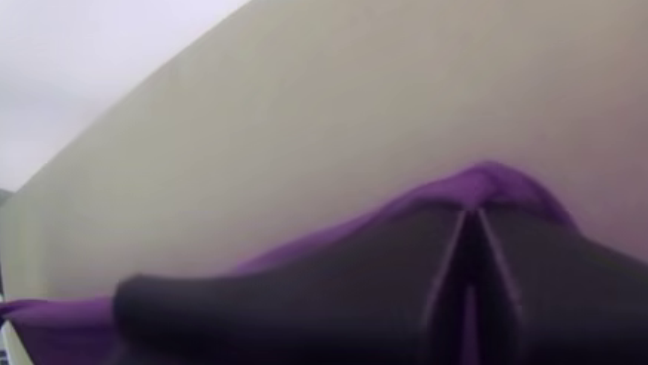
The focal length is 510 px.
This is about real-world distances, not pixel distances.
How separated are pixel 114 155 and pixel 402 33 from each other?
28.8 centimetres

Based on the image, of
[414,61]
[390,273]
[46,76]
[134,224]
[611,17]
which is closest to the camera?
[390,273]

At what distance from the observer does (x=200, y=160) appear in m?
0.328

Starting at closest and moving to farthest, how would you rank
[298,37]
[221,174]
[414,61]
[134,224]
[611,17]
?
[611,17] < [414,61] < [298,37] < [221,174] < [134,224]

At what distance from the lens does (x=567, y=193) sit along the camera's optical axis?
18.1cm

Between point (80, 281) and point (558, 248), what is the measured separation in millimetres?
492

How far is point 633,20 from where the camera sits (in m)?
0.162

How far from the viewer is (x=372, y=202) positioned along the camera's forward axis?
239 mm

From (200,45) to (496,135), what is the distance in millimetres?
221

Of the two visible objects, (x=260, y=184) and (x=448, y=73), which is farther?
(x=260, y=184)

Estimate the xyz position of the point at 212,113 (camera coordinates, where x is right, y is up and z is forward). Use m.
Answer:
(-0.073, 0.041, 0.322)

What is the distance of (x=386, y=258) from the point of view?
0.066 metres

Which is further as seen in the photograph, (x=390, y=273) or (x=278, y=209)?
(x=278, y=209)

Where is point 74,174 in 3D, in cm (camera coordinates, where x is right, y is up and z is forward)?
(-25.5, -0.5, 47.4)

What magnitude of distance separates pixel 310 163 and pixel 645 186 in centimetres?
16.2

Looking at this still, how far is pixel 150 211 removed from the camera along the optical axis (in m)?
0.368

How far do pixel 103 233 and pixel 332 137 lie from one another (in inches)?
10.77

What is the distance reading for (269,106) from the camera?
0.288m

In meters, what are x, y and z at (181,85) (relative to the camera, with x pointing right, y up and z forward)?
(-0.103, 0.063, 0.350)

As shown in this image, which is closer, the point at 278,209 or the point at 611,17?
the point at 611,17

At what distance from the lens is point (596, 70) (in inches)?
6.81

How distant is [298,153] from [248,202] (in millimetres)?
48

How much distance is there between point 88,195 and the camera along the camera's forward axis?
448 mm
